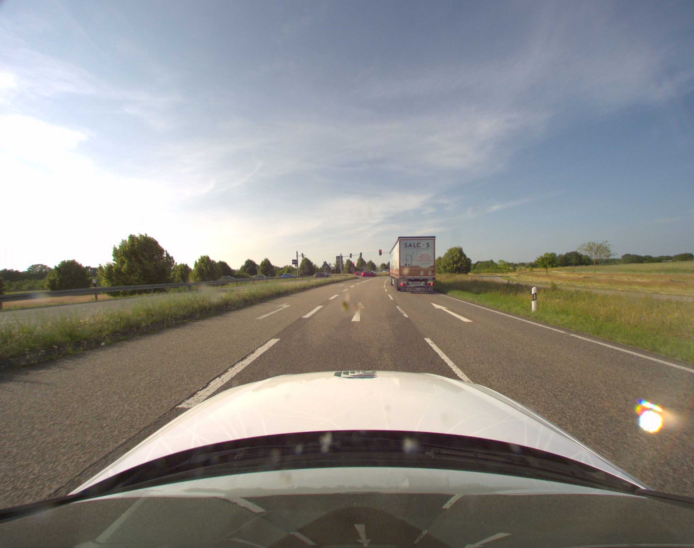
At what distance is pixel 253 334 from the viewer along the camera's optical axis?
6.53 m

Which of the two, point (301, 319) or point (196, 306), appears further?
point (196, 306)

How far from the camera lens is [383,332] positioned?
6581 millimetres

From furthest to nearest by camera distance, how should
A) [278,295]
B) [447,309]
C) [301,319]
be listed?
[278,295] > [447,309] > [301,319]

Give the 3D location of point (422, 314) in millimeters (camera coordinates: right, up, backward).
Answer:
(2577, -1497, -9494)

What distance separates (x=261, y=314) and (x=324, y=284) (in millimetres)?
21547

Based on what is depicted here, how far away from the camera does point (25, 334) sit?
16.5ft

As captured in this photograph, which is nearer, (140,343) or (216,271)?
(140,343)

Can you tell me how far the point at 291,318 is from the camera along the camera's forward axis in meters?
8.89

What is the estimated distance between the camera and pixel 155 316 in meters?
7.62

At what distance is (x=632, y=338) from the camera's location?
5610 millimetres

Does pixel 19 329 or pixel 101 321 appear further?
pixel 101 321

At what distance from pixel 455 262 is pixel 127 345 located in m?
61.2

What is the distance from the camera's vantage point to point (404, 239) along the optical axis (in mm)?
18195

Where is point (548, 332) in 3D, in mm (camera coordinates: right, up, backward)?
(4948, -1492, -6543)

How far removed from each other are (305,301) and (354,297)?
11.5 feet

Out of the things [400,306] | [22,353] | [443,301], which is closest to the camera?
[22,353]

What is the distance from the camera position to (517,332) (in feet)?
21.3

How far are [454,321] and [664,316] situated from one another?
19.0 ft

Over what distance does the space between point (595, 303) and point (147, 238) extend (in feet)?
108

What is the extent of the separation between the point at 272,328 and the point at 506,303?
392 inches

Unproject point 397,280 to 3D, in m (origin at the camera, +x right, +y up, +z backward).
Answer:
(3.63, -0.59, -20.51)

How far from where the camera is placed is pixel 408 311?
9.91 m
